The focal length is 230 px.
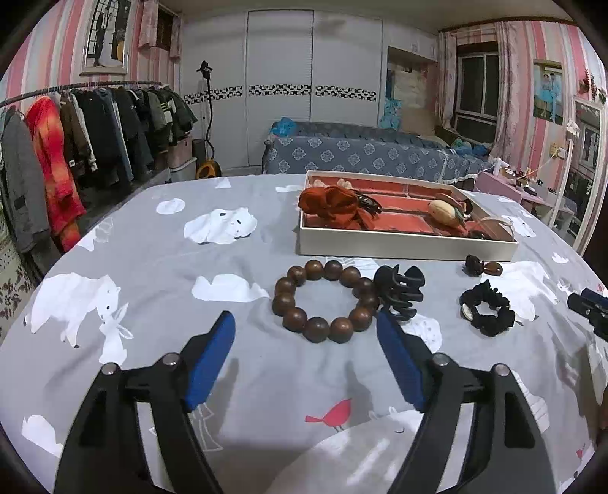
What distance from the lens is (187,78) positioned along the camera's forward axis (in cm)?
241.2

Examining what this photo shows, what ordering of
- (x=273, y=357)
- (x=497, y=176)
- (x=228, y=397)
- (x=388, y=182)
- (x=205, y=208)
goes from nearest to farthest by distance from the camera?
(x=228, y=397), (x=273, y=357), (x=205, y=208), (x=388, y=182), (x=497, y=176)

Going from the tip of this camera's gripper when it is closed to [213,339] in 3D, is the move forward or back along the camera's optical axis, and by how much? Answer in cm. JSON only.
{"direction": "back", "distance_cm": 4.3}

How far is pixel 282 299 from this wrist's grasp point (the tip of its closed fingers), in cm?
6.4

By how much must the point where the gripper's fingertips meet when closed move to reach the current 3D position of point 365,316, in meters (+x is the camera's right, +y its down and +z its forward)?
(0.049, 0.019, 0.047)

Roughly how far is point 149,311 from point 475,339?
304mm

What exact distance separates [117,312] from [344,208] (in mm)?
280

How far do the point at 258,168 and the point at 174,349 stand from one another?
10.955ft

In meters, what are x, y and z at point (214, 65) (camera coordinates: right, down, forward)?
(-1.263, -2.596, 2.372)

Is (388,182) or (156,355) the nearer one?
(156,355)

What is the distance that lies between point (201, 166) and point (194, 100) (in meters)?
1.095

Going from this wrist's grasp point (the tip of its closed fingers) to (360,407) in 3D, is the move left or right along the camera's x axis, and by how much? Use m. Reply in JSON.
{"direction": "right", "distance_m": 0.037}

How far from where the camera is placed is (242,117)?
2881 mm

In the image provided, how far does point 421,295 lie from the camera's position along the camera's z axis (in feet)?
0.564

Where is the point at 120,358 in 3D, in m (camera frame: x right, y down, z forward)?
(-0.154, 0.092, 0.134)

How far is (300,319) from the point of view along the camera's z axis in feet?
0.577

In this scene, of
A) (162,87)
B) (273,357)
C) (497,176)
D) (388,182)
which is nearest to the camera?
(273,357)

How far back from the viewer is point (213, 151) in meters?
2.939

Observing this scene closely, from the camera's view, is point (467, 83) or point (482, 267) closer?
point (482, 267)

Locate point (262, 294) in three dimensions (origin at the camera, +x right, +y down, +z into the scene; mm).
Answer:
(-38, 42, 212)

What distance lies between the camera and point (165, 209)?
359mm

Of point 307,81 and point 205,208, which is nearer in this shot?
point 205,208

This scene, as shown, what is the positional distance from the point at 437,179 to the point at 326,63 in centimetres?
240.2

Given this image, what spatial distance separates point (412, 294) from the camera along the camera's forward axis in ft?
0.564

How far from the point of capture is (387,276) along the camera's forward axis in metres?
0.188

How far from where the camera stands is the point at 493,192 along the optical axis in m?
1.329

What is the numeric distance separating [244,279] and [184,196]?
0.285 metres
